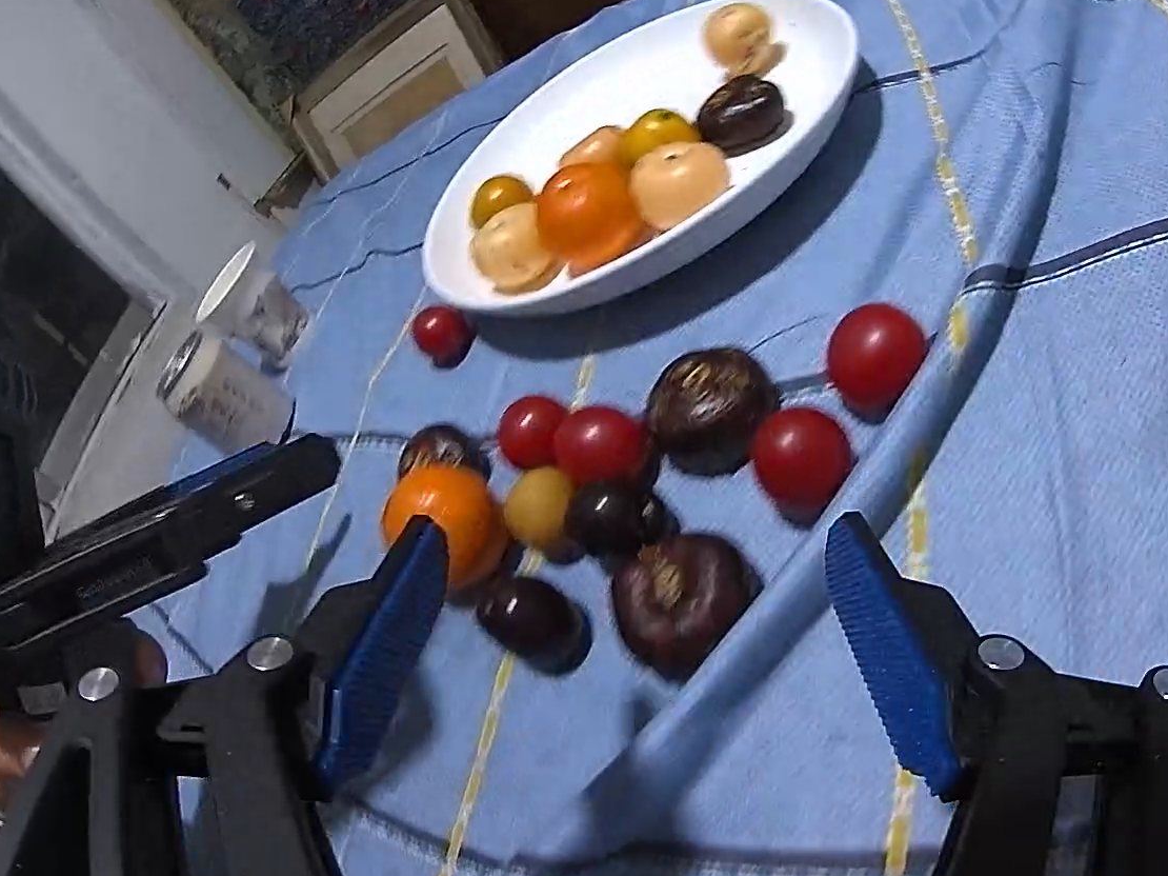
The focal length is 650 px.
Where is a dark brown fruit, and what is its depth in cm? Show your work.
Position in the image: (708, 401)
Edge pixels: (676, 466), (741, 350)
Size in the image = √((741 − 676)² + (466 − 350)²) = 133 px
Physical size ≈ 4.2 cm
Distance = focal length × physical size / size in the image = 650 × 4.2 / 133 = 20.5 cm
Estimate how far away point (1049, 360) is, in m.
0.161
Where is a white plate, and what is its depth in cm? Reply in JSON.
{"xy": [649, 68], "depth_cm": 39.6}
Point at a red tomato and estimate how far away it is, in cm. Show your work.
Position in the image: (527, 430)
Edge pixels: (518, 468), (539, 395)
Size in the image = √((539 − 518)² + (468 − 395)²) = 76 px
Physical size ≈ 2.7 cm
Distance = focal length × physical size / size in the image = 650 × 2.7 / 76 = 23.1 cm
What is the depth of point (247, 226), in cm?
141.5
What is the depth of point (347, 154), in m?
1.498
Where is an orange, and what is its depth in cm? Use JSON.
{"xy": [451, 496], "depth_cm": 20.9}
